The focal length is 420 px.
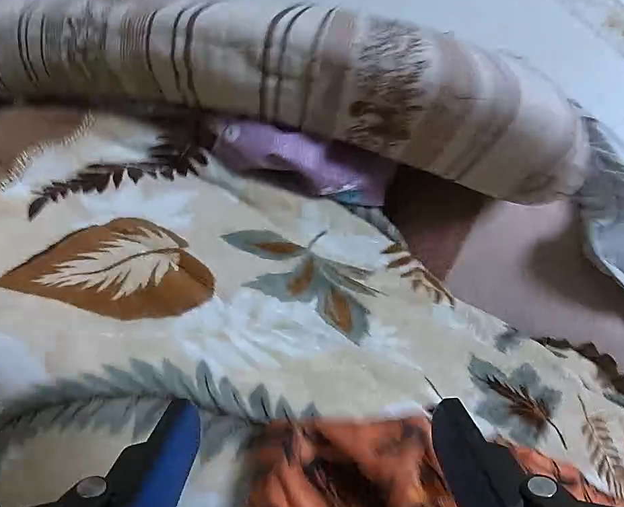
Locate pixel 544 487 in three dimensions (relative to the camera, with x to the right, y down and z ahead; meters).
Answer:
(0.053, 0.051, 0.071)

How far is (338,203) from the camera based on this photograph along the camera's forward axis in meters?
0.476

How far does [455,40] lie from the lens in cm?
35.8

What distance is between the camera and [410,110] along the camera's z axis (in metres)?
0.348

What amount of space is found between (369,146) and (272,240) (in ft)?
0.451

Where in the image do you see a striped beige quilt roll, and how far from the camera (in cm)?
[248, 50], 32.4 cm

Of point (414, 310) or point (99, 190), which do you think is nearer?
point (99, 190)

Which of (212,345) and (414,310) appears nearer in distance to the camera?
(212,345)

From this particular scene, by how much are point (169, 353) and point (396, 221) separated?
1.186 ft

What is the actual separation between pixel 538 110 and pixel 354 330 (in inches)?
10.67

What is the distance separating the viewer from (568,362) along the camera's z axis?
0.509 metres

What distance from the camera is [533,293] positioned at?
51.5 cm

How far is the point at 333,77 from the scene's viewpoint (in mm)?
334

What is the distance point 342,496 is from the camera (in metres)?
0.202

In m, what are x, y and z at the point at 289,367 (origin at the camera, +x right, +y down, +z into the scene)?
(-0.017, 0.085, 0.298)

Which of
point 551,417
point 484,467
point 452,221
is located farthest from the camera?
point 452,221

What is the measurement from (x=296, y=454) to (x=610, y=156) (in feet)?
2.035

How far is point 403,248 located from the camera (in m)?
0.498
